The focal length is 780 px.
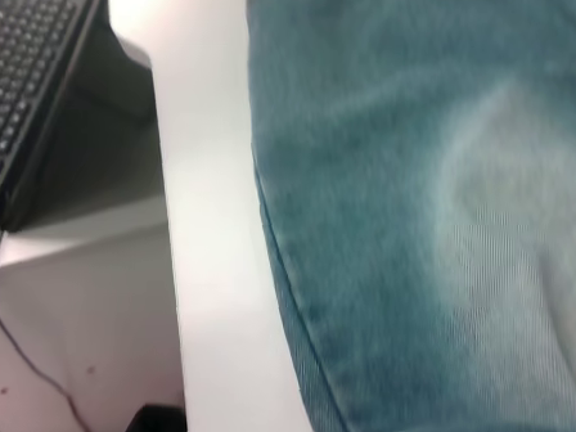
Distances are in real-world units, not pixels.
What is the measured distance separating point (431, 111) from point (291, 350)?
0.142 metres

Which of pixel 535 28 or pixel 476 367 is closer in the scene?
pixel 476 367

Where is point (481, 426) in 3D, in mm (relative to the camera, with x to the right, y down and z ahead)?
(67, 73, 271)

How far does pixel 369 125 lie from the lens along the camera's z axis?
15.28 inches

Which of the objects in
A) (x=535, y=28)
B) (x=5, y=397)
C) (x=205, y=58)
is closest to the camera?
(x=535, y=28)

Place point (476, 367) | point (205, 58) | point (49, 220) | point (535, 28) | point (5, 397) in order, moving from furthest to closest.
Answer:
1. point (5, 397)
2. point (49, 220)
3. point (205, 58)
4. point (535, 28)
5. point (476, 367)

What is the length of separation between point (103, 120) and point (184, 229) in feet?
1.546

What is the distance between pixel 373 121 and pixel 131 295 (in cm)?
47.7

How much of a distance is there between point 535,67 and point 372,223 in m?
0.118

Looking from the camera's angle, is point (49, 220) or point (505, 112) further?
point (49, 220)

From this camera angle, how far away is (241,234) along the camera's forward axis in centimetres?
37.4

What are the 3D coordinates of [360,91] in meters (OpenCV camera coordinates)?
(0.038, -0.065, 0.406)

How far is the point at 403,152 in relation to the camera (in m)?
0.370

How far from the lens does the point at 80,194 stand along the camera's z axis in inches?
30.92

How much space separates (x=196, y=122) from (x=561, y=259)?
0.720ft

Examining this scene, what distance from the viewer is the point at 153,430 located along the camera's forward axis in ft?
2.581

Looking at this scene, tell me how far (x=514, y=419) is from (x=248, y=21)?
30.2cm

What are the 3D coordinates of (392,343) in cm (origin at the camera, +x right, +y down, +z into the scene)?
(4.1, 5.0, 30.3)

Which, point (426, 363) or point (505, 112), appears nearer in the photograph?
point (426, 363)

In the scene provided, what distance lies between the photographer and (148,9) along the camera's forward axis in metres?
0.528

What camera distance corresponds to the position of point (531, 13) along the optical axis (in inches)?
15.94

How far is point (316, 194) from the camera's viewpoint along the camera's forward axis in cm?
36.7

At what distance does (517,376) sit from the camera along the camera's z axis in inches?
10.94
